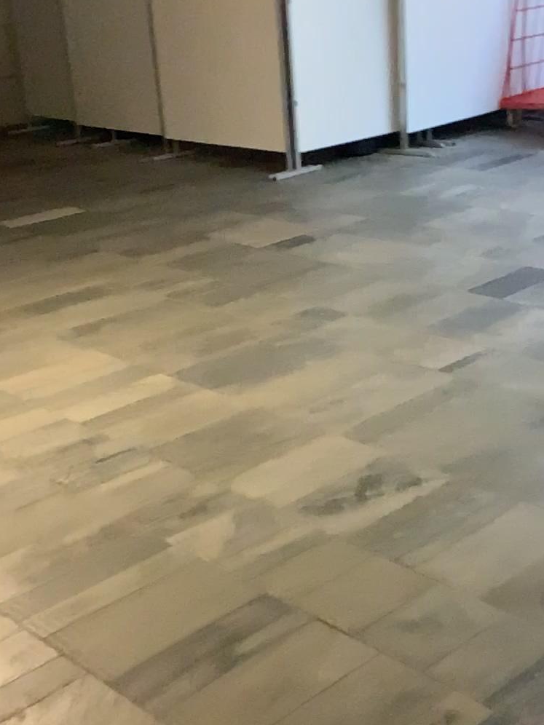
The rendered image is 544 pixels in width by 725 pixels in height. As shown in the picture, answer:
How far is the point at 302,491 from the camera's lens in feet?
10.6

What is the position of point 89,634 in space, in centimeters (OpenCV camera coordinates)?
(-41, 61, 263)

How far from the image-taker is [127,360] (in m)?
4.30

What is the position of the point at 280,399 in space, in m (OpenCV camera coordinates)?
(0.03, 0.12, 3.85)

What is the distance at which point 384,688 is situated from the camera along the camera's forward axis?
2.35 m

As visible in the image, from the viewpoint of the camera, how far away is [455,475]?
3232 millimetres

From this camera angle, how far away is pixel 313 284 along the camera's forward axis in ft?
16.4

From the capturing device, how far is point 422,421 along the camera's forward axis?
3589 millimetres

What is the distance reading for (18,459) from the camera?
11.7ft

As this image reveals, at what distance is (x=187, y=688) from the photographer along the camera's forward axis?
2.41m

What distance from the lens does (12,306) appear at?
4.97 metres

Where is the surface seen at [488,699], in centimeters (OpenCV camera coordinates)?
(43, 67, 229)
